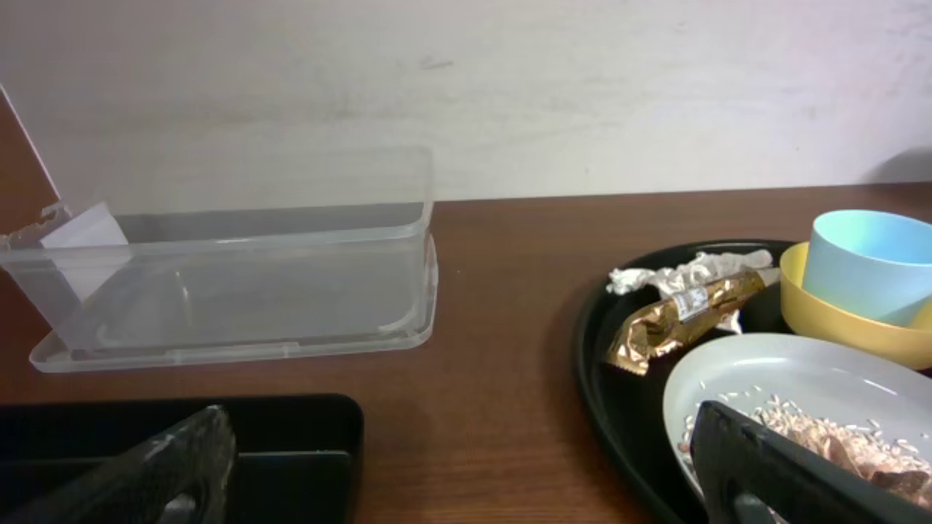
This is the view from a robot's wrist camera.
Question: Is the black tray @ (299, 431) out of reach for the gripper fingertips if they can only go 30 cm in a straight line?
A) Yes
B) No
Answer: B) No

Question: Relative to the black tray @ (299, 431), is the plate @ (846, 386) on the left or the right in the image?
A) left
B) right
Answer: B) right

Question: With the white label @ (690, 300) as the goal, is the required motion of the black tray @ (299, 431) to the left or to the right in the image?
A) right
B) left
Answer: A) right

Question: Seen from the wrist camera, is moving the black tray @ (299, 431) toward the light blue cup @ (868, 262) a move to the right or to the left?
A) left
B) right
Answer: B) right

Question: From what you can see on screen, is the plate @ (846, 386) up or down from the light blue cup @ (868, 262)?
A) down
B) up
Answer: A) down

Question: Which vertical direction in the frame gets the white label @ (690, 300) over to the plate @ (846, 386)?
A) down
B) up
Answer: A) down

